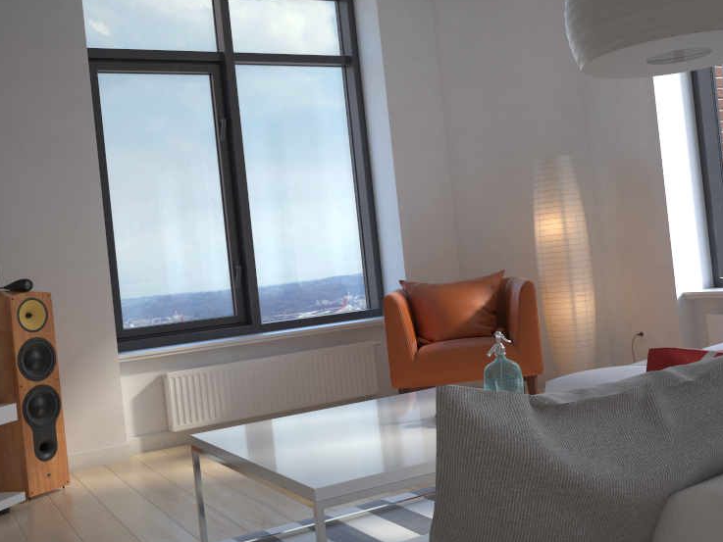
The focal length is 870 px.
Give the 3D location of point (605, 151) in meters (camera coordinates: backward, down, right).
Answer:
(-5.74, -0.80, 1.64)

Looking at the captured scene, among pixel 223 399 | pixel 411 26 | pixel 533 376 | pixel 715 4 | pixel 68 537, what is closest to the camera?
pixel 715 4

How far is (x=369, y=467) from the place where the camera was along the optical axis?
2.29 metres

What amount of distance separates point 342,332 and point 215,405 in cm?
101

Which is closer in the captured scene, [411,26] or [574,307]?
[574,307]

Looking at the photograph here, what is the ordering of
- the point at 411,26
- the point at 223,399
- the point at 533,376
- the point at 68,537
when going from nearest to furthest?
the point at 68,537 → the point at 533,376 → the point at 223,399 → the point at 411,26

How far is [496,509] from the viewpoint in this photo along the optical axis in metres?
0.82

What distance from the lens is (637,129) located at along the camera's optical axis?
5467mm

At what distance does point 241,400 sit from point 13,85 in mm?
2258

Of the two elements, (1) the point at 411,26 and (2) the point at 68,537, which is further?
(1) the point at 411,26

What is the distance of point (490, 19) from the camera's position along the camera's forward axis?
6.07m

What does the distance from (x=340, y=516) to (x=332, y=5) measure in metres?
4.13

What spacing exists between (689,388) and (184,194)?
203 inches

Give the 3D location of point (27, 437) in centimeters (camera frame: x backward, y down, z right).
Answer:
(-436, 81, -162)

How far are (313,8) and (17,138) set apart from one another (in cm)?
237

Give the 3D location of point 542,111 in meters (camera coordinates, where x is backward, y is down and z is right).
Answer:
(-5.97, -1.11, 1.26)

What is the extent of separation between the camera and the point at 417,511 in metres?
3.35

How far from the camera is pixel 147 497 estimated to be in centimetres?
416

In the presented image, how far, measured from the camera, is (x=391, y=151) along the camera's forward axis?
600 centimetres

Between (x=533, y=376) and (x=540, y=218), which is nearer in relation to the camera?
(x=533, y=376)

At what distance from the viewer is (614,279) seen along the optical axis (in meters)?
5.79

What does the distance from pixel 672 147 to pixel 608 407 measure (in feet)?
16.0

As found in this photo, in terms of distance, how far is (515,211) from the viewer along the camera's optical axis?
6.06 m
